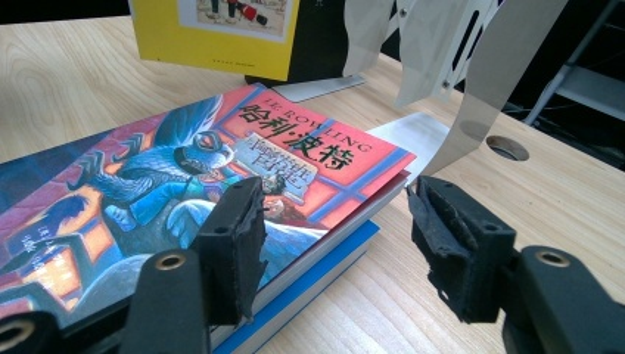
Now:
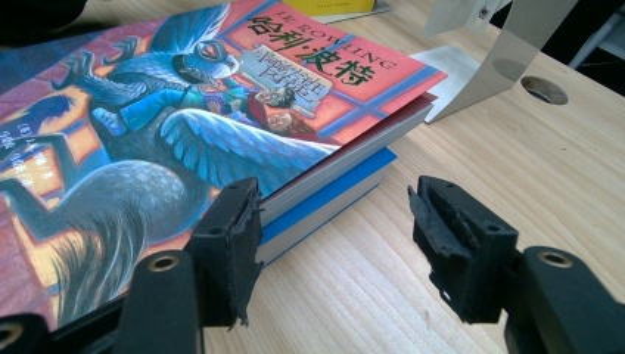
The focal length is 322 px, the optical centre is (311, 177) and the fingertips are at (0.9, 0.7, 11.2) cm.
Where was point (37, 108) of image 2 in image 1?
[55, 210]
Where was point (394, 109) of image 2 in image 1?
[372, 192]
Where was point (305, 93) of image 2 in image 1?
[294, 180]
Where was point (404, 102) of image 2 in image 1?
[381, 184]
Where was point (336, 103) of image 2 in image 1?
[322, 189]
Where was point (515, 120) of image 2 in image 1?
[484, 178]
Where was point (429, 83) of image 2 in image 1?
[402, 164]
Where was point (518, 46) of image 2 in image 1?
[480, 108]
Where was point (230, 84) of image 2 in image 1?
[227, 173]
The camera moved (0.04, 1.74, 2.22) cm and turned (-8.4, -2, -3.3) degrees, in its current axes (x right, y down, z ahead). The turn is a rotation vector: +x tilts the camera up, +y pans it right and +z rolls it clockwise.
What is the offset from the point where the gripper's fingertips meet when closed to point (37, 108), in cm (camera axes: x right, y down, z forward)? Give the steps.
Match in image 1: (55, 210)
Lens distortion: small
Without the rotation = (55, 210) rotated by (8.4, 2, 3.3) degrees = (73, 148)
Disparity in y = 148 − 108 = 40 px
Pixels from centre = 148 − 177 = -29 px
Depth = (focal length × move down − pixels from centre × move ahead) / disparity = (322 × 1.74 − (-29) × 2.22) / 40 = (560.28 − (-64.38)) / 40 = 624.66 / 40 = 15.6 cm
Right of the camera ≈ -13.5 cm
Down from the camera ≈ -3.4 cm
Offset = (right, down, depth) − fingertips = (-13.5, -3.4, 15.6) − (0.9, 0.7, 11.2) = (-14.4, -4.1, 4.4) cm
Between the fingers? no
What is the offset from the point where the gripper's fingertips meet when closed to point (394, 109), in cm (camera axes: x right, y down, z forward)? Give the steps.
Match in image 1: (372, 192)
Lens distortion: small
Without the rotation = (372, 192) rotated by (8.4, 2, 3.3) degrees = (384, 148)
Disparity in y = 148 − 109 = 39 px
Pixels from centre = 148 − 177 = -29 px
Depth = (focal length × move down − pixels from centre × move ahead) / disparity = (322 × 1.74 − (-29) × 2.22) / 39 = (560.28 − (-64.38)) / 39 = 624.66 / 39 = 16.0 cm
Right of the camera = (x − centre x) × depth / focal length = (394 − 311) × 16.0 / 322 = 4.1 cm
Down from the camera = (y − centre y) × depth / focal length = (109 − 177) × 16.0 / 322 = -3.4 cm
Offset = (right, down, depth) − fingertips = (4.1, -3.4, 16.0) − (0.9, 0.7, 11.2) = (3.2, -4.1, 4.8) cm
Between the fingers? no
